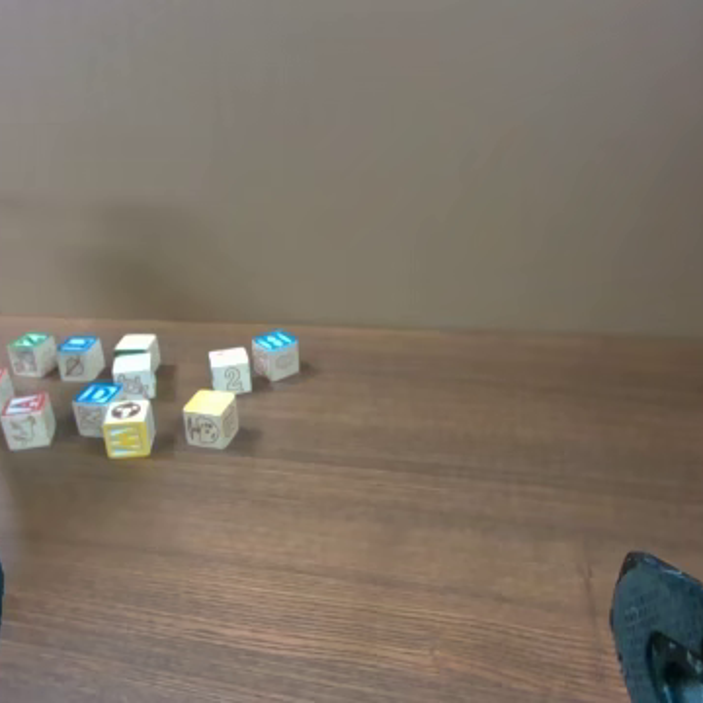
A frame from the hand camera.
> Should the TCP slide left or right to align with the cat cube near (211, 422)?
Left.
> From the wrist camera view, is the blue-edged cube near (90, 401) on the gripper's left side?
Yes.
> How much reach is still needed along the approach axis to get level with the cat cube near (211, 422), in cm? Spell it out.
Thirty-one centimetres.
